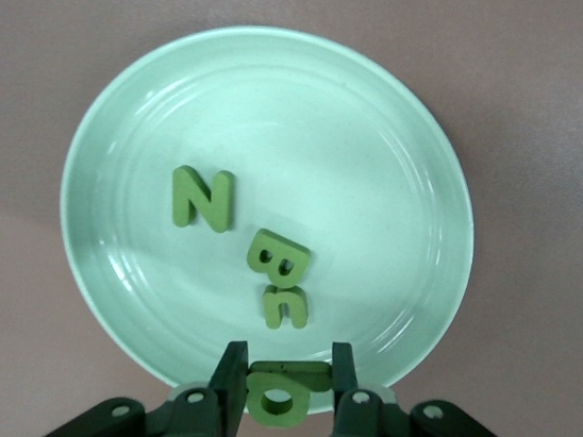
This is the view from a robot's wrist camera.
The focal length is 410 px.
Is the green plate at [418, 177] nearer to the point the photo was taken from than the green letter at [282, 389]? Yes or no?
no

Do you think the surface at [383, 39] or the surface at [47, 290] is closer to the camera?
surface at [383, 39]

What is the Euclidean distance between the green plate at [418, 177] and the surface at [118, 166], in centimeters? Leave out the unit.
14.6

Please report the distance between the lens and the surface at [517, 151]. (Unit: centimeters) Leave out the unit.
19.2

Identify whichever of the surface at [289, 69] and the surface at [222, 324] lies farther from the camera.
surface at [222, 324]

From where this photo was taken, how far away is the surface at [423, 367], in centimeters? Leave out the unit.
23.9

